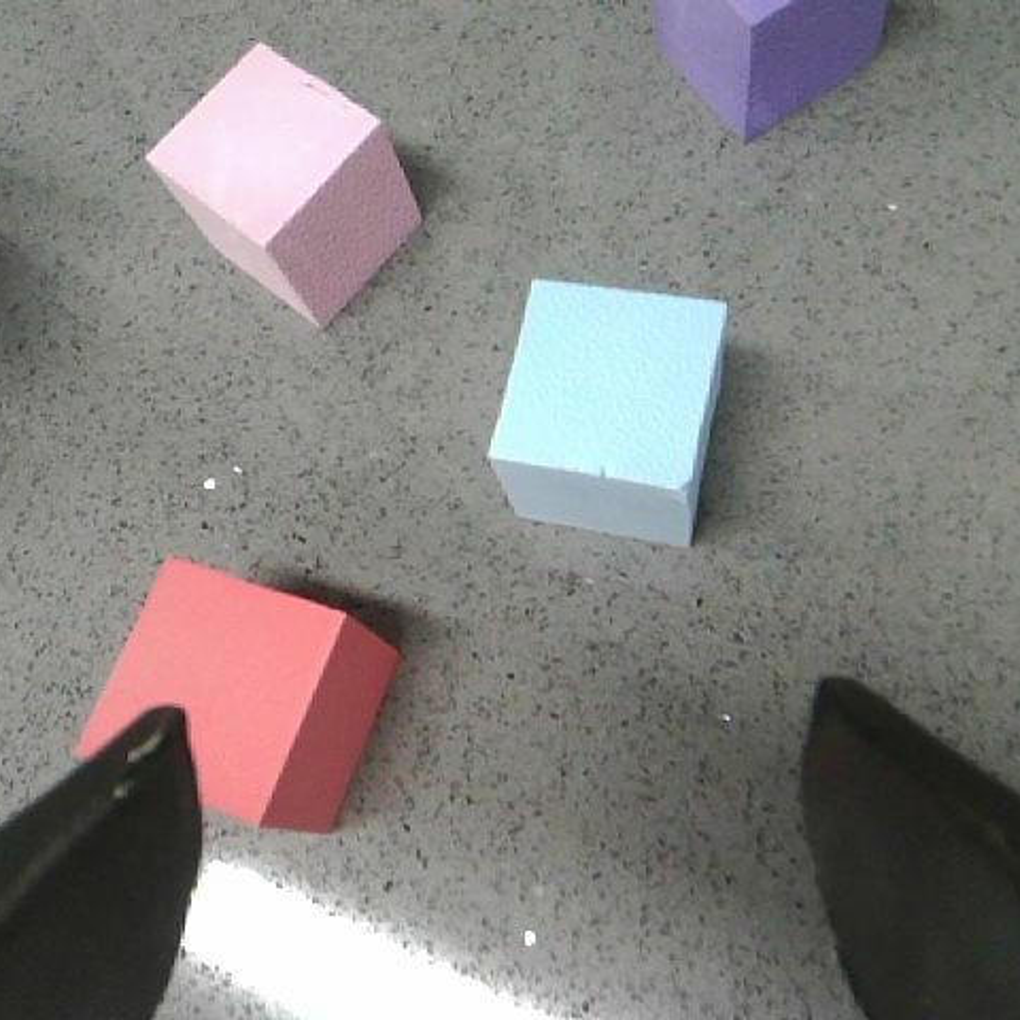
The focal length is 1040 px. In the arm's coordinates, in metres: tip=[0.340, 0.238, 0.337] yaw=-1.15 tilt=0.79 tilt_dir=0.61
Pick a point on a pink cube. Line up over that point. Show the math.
Pink cube: pixel (287, 175)
Going straight down, the gripper lands at: (659, 879)
Offset right in the picture ≈ -0.101 m
Offset up in the picture ≈ 0.220 m
Picture right, in the arm's axes = (cos(yaw), sin(yaw)) = (cos(-1.15), sin(-1.15)) = (0.408, -0.913)
Picture up, in the arm's axes = (-sin(yaw), cos(yaw)) = (0.913, 0.408)
Move = offset right × picture right + offset up × picture up = -0.101 × (0.408, -0.913) + 0.220 × (0.913, 0.408) = (0.160, 0.182) m
New position = tip + move = (0.340, 0.238) + (0.160, 0.182) = (0.500, 0.420) m
Length of the move = √(0.160² + 0.182²) = 0.242 m
Already lined up (within 0.02 m)? 0.242 ≥ 0.02, so no
